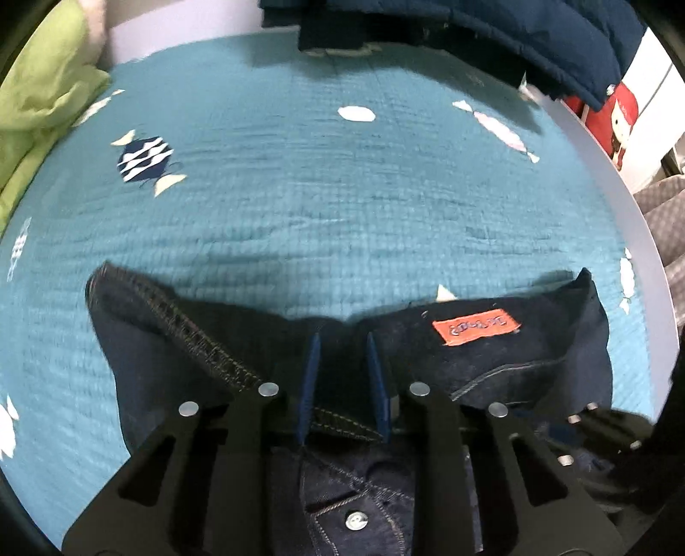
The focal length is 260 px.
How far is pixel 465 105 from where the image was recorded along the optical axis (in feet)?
1.13

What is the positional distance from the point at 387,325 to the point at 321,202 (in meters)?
0.11

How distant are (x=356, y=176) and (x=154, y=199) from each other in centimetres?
19.4

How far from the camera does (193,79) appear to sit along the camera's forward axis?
27.9 centimetres

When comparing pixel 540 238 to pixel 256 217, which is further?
pixel 540 238

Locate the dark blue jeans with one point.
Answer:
(492, 355)

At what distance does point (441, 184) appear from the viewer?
24.8 centimetres

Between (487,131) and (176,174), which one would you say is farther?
(487,131)

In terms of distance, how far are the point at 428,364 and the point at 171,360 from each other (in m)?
0.17

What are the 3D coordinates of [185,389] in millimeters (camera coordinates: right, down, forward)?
(-98, 71, 132)

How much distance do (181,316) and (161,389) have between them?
0.05 m

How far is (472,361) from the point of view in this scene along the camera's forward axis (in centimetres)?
15.4

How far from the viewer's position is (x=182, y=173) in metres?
0.21

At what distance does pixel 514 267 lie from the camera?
0.22m

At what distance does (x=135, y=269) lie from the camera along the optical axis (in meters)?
0.16

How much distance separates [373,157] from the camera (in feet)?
0.81

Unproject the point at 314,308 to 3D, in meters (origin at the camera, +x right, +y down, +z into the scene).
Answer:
(-0.019, 0.022, 0.178)

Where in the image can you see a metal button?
(356, 520)

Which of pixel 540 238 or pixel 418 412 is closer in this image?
pixel 418 412
